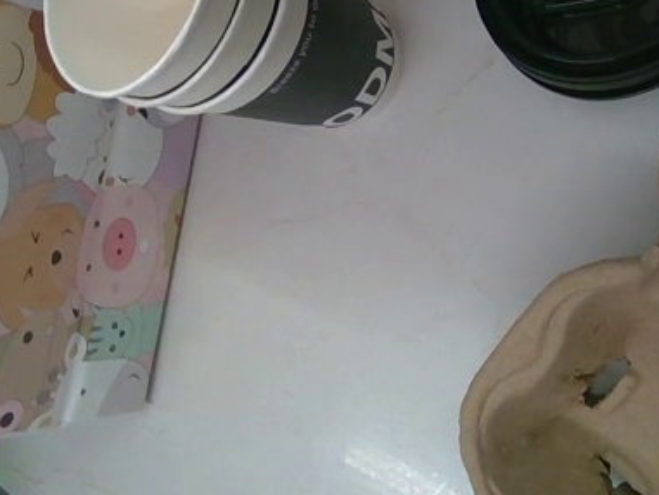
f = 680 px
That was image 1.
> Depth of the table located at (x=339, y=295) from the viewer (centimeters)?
34.0 cm
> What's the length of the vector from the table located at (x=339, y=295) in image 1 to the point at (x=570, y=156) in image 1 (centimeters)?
12.7 cm
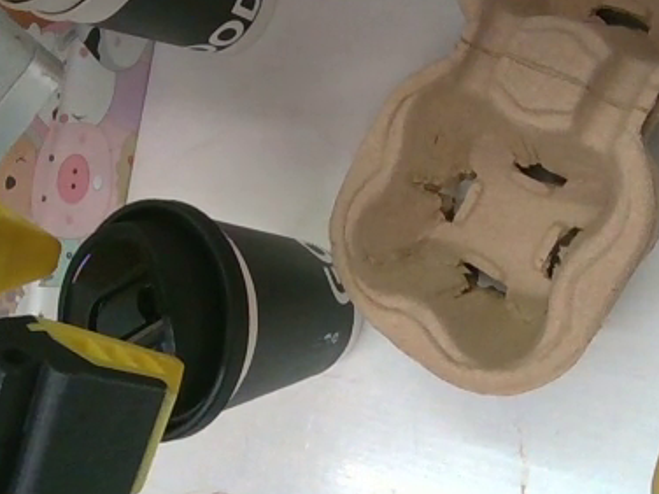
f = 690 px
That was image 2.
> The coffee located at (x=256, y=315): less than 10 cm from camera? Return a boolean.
false
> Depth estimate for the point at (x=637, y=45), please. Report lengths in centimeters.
23.1 cm
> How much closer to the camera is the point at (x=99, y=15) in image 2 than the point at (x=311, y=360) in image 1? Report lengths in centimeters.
5.5 cm
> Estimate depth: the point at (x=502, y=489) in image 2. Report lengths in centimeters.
29.0 cm
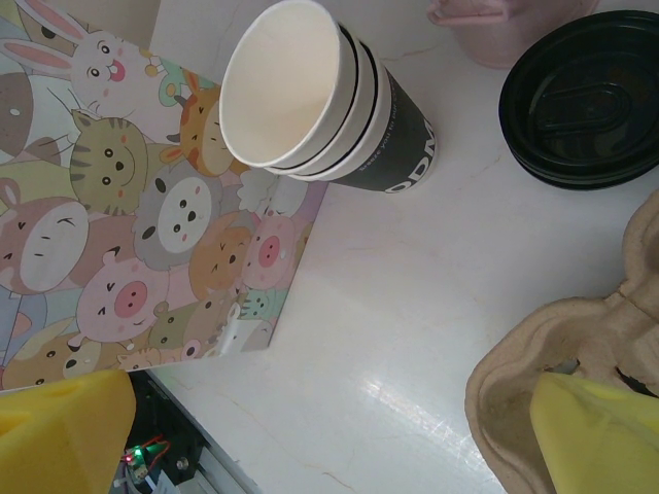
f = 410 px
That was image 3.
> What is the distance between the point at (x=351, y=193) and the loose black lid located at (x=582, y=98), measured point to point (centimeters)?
17.8 cm
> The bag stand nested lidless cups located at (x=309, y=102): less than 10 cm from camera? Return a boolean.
false
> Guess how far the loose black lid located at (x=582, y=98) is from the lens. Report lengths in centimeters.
22.6 cm
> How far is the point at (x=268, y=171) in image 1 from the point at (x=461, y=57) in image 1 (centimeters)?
12.0 cm
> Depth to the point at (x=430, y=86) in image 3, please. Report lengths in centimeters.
31.3 cm
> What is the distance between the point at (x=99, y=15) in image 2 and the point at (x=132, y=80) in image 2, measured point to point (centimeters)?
11.8 cm
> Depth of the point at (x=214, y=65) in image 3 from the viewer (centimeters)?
49.3 cm
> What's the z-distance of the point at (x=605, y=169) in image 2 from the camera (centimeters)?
22.7 cm
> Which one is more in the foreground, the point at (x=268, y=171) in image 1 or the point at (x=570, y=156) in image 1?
the point at (x=570, y=156) in image 1
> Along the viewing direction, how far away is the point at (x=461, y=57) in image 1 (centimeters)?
30.6 cm
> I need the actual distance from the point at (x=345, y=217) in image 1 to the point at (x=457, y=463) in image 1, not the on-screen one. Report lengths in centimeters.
12.3 cm
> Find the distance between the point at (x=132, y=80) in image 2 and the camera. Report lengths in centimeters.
40.9 cm
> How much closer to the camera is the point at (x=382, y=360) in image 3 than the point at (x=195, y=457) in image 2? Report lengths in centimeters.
6.8 cm
